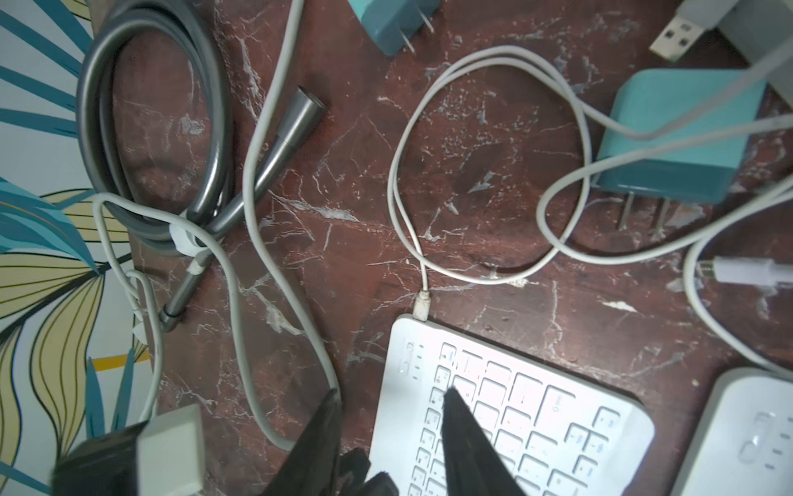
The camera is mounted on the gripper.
**Question:** Sweeping left in the camera image, does the gripper travel toward or away from the teal charger near (x=692, y=174)?
A) away from
B) toward
**Answer:** A

**Question:** If this photo were flipped vertically, which side would the white keyboard near (x=571, y=435) be on, left or right?
A) right
B) left
**Answer:** A

